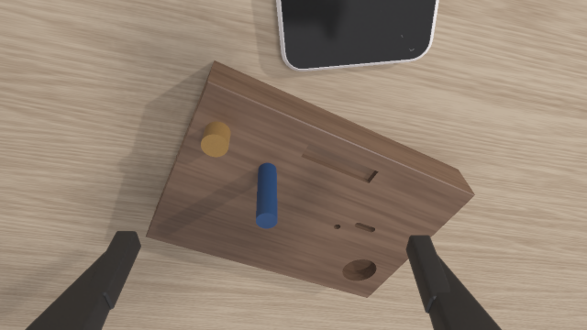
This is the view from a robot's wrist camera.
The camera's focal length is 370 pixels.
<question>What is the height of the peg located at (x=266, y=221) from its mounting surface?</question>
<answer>approx. 36 mm</answer>
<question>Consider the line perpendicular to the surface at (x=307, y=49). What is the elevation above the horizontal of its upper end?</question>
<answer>approx. 90°</answer>
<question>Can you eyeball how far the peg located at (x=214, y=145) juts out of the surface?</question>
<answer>approx. 11 mm</answer>
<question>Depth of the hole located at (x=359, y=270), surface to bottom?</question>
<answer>approx. 8 mm</answer>
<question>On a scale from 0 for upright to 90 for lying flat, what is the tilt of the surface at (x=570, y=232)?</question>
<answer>approx. 90°</answer>
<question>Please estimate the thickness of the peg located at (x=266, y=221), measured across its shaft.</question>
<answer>approx. 10 mm</answer>
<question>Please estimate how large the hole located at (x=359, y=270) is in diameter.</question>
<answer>approx. 23 mm</answer>
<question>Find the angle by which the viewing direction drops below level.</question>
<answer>approx. 53°</answer>
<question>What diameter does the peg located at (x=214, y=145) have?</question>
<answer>approx. 12 mm</answer>
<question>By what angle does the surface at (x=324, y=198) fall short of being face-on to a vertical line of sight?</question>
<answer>approx. 0°</answer>
